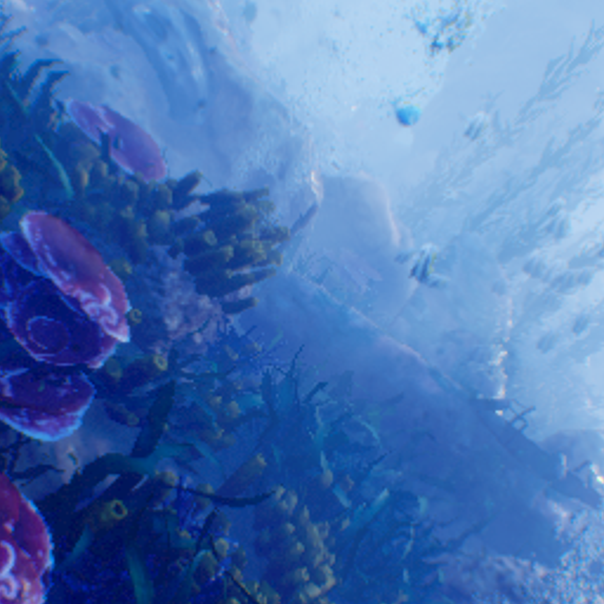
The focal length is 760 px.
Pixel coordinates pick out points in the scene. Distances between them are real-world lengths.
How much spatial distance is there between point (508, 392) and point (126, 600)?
13.1 m

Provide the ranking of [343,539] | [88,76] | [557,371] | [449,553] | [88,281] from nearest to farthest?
[88,281] → [343,539] → [449,553] → [88,76] → [557,371]

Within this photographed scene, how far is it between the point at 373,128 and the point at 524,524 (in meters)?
27.0

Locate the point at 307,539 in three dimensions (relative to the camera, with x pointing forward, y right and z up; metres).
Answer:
(6.18, 0.05, -2.00)

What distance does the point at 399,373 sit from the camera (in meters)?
9.97

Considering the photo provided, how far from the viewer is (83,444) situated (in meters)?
5.42

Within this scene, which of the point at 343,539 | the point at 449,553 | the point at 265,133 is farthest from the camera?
the point at 265,133

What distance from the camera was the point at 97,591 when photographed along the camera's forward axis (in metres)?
4.27

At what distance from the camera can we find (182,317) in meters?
6.85

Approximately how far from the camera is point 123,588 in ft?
14.7

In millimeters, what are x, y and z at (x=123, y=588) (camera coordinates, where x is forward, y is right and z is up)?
(4471, -1089, -1763)

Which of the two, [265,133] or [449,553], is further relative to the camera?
[265,133]

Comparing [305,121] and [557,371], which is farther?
[305,121]

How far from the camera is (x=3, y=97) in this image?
6.69m

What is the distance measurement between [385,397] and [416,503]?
1880 mm

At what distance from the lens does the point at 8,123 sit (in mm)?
6644

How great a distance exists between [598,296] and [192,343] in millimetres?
29942

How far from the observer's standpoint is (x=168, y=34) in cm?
1224

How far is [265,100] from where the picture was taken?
1320 centimetres

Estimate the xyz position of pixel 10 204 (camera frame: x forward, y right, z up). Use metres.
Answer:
(5.58, -2.14, 0.69)

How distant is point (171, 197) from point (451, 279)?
8.85 m

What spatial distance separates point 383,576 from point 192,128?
29.6 ft

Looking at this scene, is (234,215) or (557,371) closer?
(234,215)
